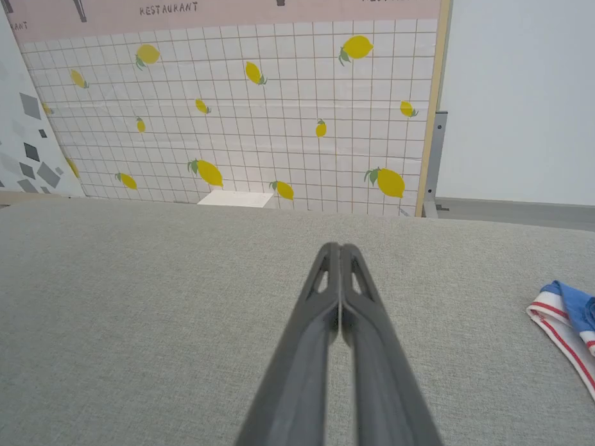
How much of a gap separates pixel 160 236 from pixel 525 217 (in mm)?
1163

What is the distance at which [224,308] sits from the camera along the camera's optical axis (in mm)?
315

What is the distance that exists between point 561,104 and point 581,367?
0.963 metres

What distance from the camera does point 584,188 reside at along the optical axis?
3.108ft

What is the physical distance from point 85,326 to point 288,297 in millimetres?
191

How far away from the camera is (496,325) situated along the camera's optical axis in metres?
0.266

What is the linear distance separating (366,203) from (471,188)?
0.403 metres

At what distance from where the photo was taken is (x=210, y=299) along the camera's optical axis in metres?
0.326

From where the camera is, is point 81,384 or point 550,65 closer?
point 81,384

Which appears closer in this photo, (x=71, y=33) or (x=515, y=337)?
(x=515, y=337)

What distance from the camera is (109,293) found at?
34.8cm

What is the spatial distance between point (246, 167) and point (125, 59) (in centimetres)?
46.5

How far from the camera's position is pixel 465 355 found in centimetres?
24.3

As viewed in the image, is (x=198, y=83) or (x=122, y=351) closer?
(x=122, y=351)

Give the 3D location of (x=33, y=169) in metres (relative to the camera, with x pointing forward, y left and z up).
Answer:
(1.340, 1.053, 0.214)

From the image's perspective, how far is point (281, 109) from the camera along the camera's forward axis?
0.913m

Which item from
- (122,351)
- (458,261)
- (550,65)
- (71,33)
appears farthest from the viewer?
(71,33)

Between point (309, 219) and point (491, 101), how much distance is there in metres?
0.811

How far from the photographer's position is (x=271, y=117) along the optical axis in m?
0.935

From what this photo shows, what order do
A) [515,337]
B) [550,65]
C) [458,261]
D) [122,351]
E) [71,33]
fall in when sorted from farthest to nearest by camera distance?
[71,33]
[550,65]
[458,261]
[122,351]
[515,337]

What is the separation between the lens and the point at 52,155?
49.79 inches

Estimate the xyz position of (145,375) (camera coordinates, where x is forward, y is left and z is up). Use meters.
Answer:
(0.262, 0.120, -0.122)

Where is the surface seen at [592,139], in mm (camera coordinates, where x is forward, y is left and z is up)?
(872, -907, 258)
